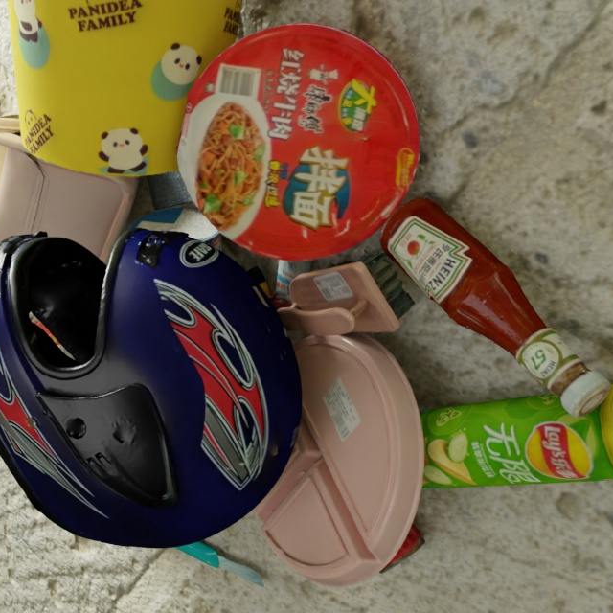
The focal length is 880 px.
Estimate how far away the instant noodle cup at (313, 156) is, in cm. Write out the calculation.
Edge pixels: (178, 144), (419, 144)
Actual size: about 20.1 cm
Size in the image = 419 - 178 = 241 px
Distance from the camera = focal length * actual size / size in the image = 880 * 20.1 / 241 = 73.4 cm
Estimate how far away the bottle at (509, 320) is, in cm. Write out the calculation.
Edge pixels: (395, 211), (601, 404)
Actual size: about 21.2 cm
Size in the image = sqrt((601 - 395)^2 + (404 - 211)^2) = 282 px
Distance from the camera = focal length * actual size / size in the image = 880 * 21.2 / 282 = 66.2 cm
